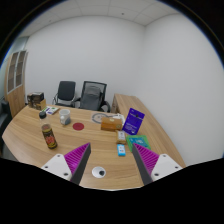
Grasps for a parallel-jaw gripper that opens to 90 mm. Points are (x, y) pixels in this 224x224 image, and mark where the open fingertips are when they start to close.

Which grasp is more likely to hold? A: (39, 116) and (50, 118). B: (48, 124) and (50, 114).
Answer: A

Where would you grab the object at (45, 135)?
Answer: [[38, 121], [49, 116]]

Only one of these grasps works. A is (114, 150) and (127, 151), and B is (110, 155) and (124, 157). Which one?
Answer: A

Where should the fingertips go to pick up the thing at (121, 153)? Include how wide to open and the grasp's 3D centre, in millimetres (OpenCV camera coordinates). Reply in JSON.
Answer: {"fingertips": [[114, 150], [127, 151]], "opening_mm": 81, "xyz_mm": [51, 244, 497]}

